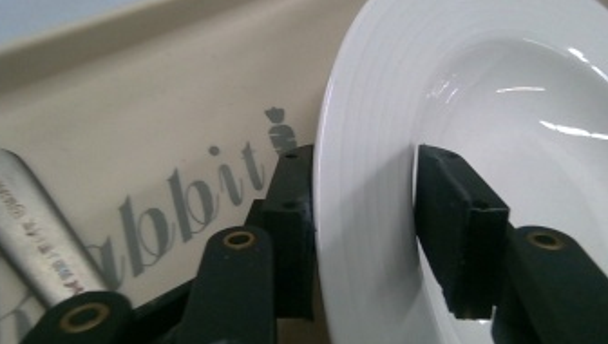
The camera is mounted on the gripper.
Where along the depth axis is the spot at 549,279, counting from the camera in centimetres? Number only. 5.8
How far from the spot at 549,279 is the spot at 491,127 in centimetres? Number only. 8.7
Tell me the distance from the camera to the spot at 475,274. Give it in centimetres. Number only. 7.1
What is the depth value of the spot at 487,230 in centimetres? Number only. 6.8
